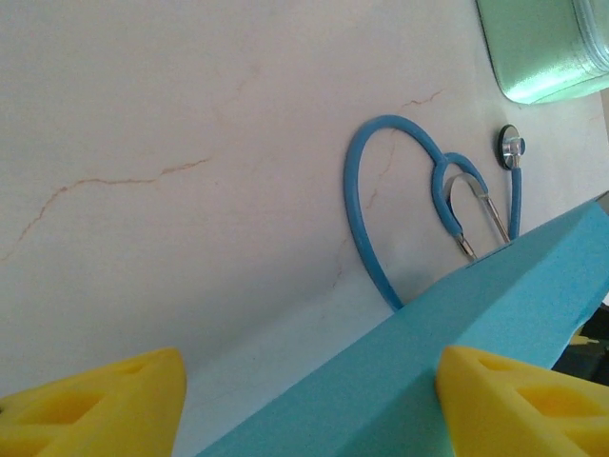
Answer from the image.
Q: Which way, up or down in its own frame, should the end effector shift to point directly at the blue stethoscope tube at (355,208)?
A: Shift down.
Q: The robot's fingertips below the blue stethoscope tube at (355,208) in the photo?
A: Yes.
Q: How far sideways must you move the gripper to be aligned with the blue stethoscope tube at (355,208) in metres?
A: Close to 0.031m right.
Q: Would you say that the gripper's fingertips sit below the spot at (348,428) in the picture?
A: No.
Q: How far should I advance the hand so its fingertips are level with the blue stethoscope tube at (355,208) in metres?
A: That'd be 0.161m.
